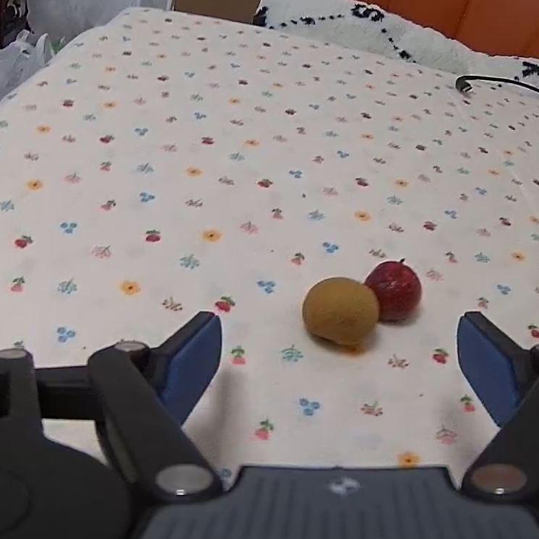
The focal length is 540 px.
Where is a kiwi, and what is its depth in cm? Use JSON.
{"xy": [339, 310], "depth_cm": 19.0}
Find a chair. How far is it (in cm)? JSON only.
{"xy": [464, 1], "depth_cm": 85.3}
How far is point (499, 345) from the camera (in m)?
0.12
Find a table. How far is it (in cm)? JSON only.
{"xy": [218, 160], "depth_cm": 27.8}
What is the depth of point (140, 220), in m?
0.22
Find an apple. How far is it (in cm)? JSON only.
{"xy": [395, 290], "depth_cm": 21.1}
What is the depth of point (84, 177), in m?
0.23
